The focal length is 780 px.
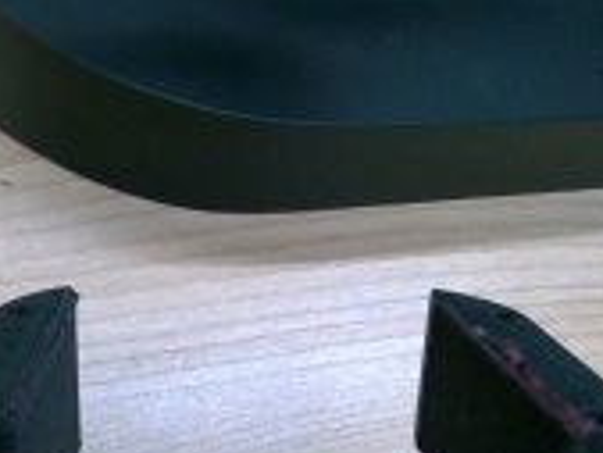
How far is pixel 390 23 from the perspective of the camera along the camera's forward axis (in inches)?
9.60

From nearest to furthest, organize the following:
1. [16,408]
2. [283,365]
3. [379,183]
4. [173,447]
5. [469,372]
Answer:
[16,408] → [469,372] → [173,447] → [283,365] → [379,183]

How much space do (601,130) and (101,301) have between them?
12.8 centimetres

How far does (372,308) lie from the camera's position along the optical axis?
0.177 meters

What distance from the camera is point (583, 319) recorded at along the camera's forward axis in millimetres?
199

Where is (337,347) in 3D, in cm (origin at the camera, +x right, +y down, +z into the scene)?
(0.7, 2.6, 16.7)

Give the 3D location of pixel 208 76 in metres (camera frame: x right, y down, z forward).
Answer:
(-0.024, -0.038, 0.202)

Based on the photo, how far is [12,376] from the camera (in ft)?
0.246

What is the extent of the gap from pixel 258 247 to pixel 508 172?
0.229 feet

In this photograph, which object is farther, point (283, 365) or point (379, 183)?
point (379, 183)

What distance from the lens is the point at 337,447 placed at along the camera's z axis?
15.2 centimetres

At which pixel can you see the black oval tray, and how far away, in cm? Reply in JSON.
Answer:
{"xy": [315, 165], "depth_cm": 17.2}

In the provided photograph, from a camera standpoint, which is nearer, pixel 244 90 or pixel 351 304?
pixel 351 304

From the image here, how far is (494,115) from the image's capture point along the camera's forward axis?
23.3 centimetres

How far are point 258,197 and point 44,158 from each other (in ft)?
0.160

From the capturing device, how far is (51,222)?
0.160 metres

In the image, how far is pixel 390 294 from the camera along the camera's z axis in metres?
0.181

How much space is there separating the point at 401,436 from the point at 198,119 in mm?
76
